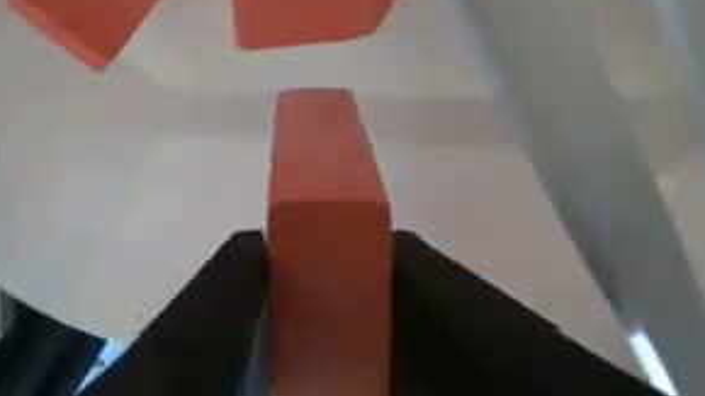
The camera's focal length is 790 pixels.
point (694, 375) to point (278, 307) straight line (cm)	4.6
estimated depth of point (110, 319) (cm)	21.6
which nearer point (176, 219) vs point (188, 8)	point (188, 8)
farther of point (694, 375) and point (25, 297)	point (25, 297)
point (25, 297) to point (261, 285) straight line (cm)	15.9
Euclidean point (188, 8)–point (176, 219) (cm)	6.1
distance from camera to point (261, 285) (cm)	8.7
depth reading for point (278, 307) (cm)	9.4
